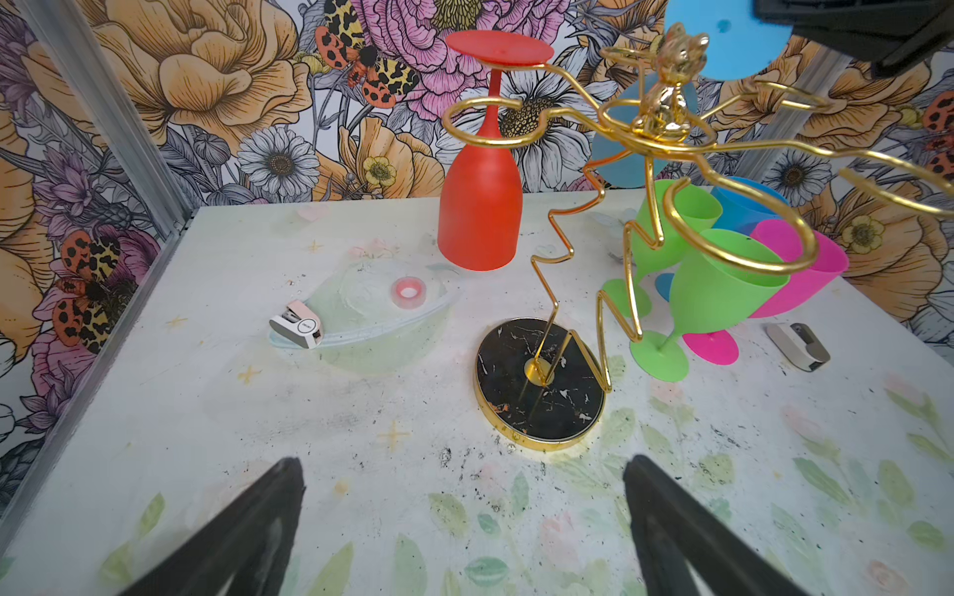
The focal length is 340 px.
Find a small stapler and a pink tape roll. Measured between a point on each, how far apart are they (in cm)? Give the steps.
Small stapler: pixel (296, 324), depth ≈ 40.8 cm
Pink tape roll: pixel (409, 290), depth ≈ 48.6 cm
Gap across the image ≈ 12.9 cm
Depth gap = 48.6 − 40.8 = 7.8 cm
Total distance = √(gap across the image² + depth gap²) = √(12.9² + 7.8²) = 15.1 cm
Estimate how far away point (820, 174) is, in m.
0.67
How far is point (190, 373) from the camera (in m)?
0.39
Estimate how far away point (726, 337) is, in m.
0.48
